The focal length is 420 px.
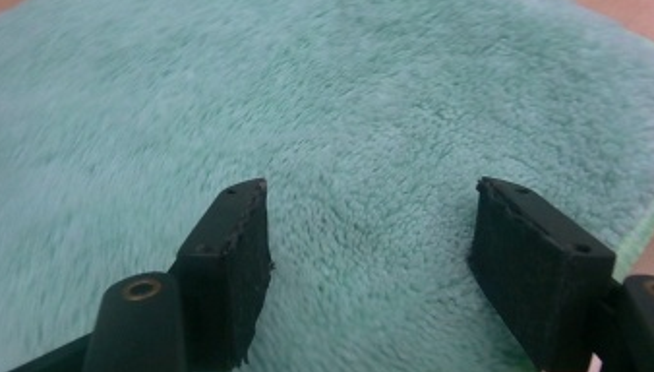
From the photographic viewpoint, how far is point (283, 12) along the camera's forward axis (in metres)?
0.16

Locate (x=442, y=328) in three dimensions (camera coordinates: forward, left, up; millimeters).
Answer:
(86, -24, -29)

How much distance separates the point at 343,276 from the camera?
0.305ft

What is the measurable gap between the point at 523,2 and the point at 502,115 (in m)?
0.05

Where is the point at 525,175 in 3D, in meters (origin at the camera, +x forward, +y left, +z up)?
(0.099, -0.047, 0.003)

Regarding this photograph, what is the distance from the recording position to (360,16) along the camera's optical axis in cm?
14.6

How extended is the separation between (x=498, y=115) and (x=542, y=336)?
0.06 metres

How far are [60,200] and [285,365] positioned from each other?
0.260ft

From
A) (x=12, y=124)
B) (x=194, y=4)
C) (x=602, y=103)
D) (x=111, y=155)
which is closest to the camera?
(x=602, y=103)

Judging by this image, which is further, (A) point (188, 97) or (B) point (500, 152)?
(A) point (188, 97)

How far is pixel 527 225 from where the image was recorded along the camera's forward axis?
73 millimetres

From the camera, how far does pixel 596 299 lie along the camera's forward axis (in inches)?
2.54

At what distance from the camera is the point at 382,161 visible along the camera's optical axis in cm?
10.9

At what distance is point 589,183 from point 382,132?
0.05 meters

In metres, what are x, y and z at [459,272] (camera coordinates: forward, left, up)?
(0.091, -0.029, -0.019)

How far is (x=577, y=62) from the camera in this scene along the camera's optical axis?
10.9 centimetres

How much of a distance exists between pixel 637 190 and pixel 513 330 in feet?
0.15

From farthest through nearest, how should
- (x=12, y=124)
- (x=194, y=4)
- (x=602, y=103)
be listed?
(x=194, y=4) > (x=12, y=124) > (x=602, y=103)

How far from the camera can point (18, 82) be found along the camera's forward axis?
162 mm

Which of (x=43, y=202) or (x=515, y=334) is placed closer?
(x=515, y=334)

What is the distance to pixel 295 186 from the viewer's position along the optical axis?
0.11 m

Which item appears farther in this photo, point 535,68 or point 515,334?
point 535,68

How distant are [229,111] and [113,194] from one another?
4.1 centimetres
